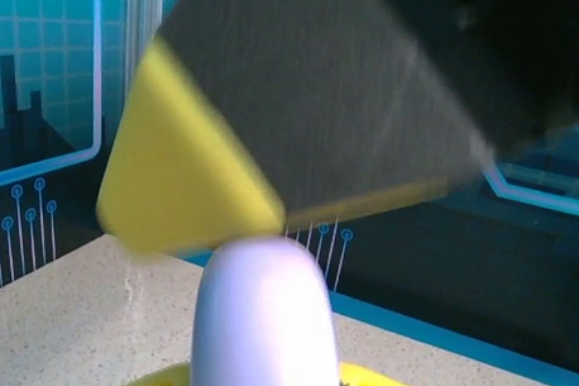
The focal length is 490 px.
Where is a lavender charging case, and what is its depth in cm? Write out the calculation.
Location: (264, 379)
Opposite edges: (190, 377), (338, 377)
Apparent size = 338 − 190 = 148 px
True size ≈ 1.9 cm
Depth = focal length × true size ÷ apparent size = 490 × 1.9 ÷ 148 = 6.3 cm
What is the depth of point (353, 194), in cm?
7.3
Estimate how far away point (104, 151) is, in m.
0.77
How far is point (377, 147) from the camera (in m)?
0.07
